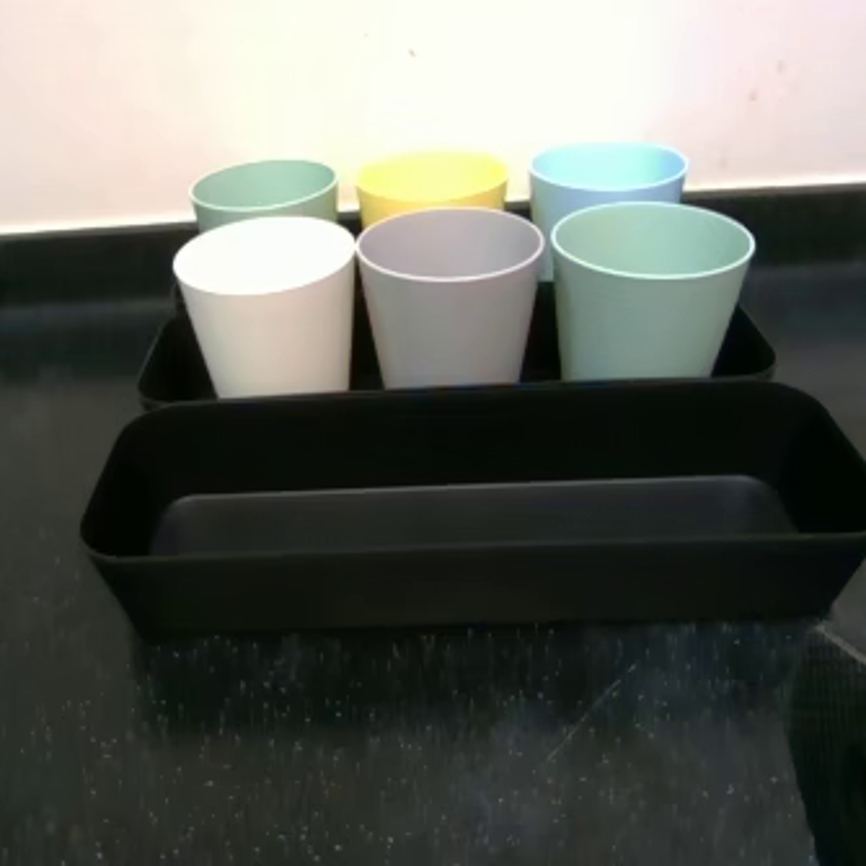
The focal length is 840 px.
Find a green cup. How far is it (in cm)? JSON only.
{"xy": [660, 324], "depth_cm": 31.3}
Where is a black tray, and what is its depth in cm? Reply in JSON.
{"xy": [533, 502], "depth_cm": 33.1}
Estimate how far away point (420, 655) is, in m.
0.278
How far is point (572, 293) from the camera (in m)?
0.327
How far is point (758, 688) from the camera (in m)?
0.257
